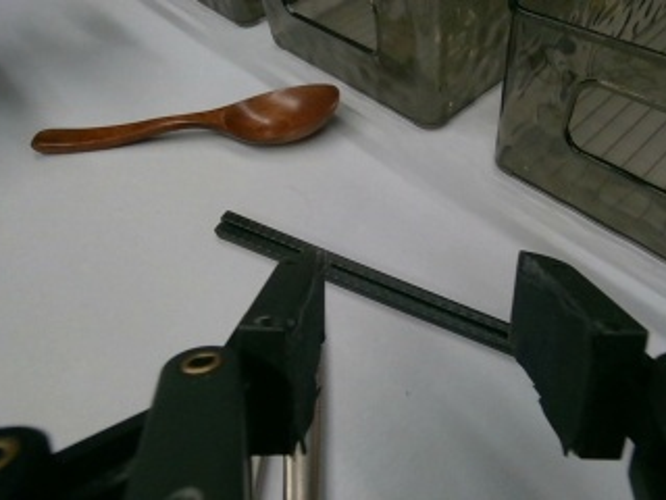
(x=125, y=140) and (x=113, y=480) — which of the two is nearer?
(x=113, y=480)

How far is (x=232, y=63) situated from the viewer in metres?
0.308

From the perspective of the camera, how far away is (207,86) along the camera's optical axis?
0.296m

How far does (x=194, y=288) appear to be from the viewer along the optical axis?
202mm

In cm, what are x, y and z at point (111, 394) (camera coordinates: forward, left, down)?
(17.9, 8.3, 5.5)

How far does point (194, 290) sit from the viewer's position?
0.660ft

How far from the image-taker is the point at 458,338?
16.3 cm

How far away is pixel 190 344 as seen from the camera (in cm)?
18.5

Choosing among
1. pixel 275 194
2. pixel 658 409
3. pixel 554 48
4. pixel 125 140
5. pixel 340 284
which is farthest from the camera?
pixel 125 140

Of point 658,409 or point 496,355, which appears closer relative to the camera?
point 658,409

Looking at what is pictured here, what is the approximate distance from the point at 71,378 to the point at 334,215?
12.5cm

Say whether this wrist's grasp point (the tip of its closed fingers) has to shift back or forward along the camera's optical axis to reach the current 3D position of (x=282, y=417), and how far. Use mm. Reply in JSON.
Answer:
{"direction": "back", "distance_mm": 37}

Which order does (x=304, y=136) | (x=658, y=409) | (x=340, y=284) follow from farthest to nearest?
(x=304, y=136), (x=340, y=284), (x=658, y=409)

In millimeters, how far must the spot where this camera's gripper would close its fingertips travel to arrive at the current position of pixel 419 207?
98

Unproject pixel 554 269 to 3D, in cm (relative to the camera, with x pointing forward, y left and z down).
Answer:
(8.6, -4.4, 0.4)

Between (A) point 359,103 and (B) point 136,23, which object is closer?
(A) point 359,103

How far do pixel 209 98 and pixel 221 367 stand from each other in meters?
0.252

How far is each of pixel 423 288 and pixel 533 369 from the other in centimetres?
9.3

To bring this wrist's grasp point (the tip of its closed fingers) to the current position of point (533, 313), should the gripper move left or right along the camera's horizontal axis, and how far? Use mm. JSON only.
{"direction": "right", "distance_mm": 21}

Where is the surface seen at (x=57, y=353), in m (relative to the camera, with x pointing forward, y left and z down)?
(0.196, 0.113, 0.042)

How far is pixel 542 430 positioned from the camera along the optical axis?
139 mm

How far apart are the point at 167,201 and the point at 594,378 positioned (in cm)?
21.6

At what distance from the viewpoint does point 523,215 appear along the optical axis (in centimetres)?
19.0

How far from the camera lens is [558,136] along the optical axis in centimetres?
17.1

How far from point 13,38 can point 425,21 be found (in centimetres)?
36.2

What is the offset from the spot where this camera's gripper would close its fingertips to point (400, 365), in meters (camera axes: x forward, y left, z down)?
(0.051, -0.005, 0.035)

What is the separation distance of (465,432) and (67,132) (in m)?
0.270
